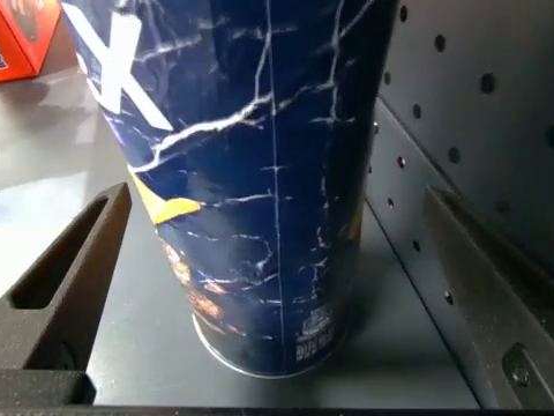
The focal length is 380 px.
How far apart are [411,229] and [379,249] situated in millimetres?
28

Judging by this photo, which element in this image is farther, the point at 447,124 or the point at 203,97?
the point at 447,124

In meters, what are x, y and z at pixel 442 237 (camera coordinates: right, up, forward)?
(0.048, -0.009, 0.113)

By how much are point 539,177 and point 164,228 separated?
0.093 m

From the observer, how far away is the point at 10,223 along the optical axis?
0.208 m

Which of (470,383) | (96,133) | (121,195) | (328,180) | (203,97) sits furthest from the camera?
(96,133)

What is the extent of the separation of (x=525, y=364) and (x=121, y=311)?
159 mm

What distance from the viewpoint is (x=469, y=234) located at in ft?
0.329

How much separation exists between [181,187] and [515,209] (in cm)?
8.8

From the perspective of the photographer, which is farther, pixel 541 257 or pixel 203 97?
pixel 541 257

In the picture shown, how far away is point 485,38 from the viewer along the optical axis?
10.5 centimetres

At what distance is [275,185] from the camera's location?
0.076m

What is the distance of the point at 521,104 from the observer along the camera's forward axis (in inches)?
3.84

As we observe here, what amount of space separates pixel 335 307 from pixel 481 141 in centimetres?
6.8

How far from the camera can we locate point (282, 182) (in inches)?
2.97

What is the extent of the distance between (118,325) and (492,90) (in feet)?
0.565

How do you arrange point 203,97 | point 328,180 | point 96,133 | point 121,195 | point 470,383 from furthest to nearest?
1. point 96,133
2. point 470,383
3. point 121,195
4. point 328,180
5. point 203,97

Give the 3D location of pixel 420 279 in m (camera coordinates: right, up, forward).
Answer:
(0.062, -0.031, 0.167)

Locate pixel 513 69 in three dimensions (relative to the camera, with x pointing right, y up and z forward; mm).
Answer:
(59, 35, 98)

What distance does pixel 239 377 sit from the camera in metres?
0.156

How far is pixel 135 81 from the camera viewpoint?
0.200 feet

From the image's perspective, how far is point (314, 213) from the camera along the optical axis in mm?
86

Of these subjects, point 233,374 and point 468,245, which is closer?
point 468,245
